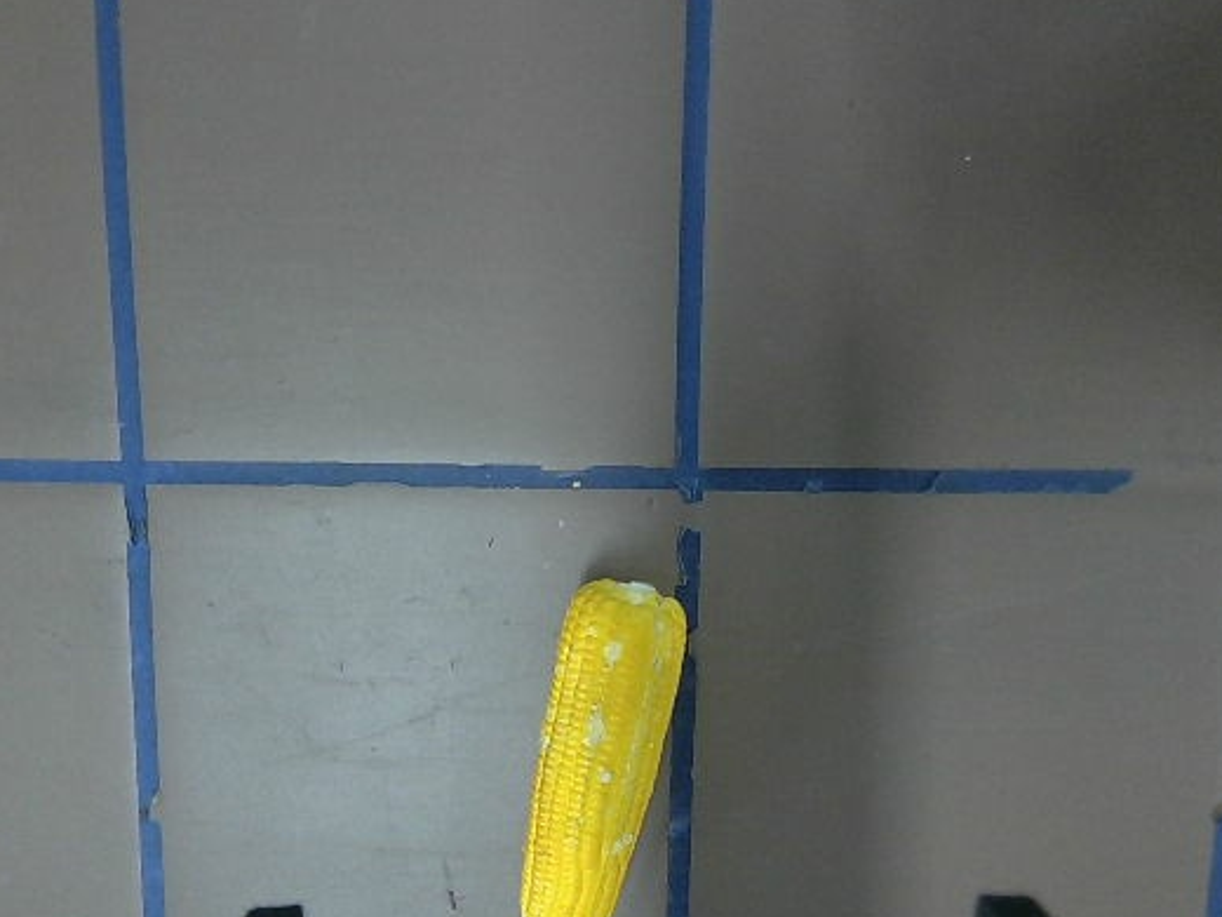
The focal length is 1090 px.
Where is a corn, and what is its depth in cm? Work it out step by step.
Pixel: (621, 647)
Endpoints: (534, 778), (647, 801)
Apparent size = √((647 - 534)² + (801 - 778)²) = 115 px
True size ≈ 4.7 cm
Depth = focal length · true size / apparent size = 1090 · 4.7 / 115 = 44.5 cm
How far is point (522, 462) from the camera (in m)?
0.469
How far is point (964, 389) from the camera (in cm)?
45.4
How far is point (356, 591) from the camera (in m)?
0.481
